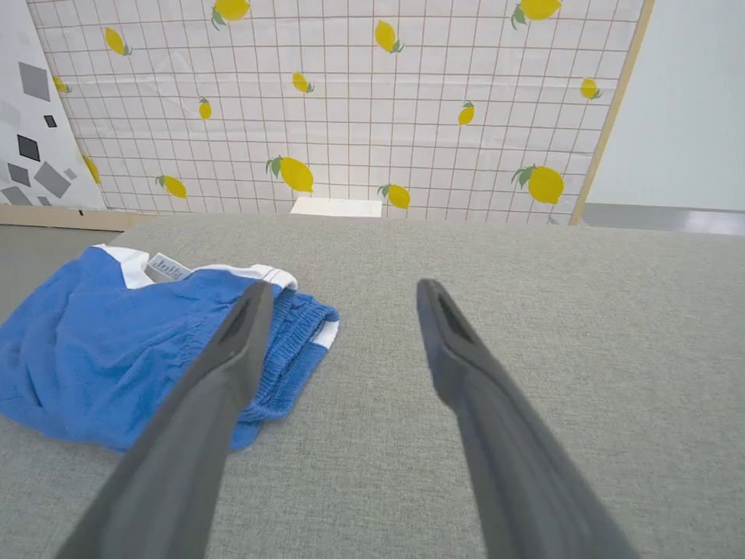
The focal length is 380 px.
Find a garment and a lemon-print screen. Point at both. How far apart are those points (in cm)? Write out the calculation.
Garment: at (91, 350), depth: about 22.5 cm
Lemon-print screen: at (339, 100), depth: about 84.1 cm
Offset in the image plane: about 44.7 cm
Depth offset = 84.1 - 22.5 = 61.6 cm
Straight-line distance = sqrt(offset in the image plane^2 + depth offset^2) = sqrt(44.7^2 + 61.6^2) = 76.1 cm
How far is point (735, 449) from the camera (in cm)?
20.0
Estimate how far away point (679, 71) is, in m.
0.855
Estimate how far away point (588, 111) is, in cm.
77.4
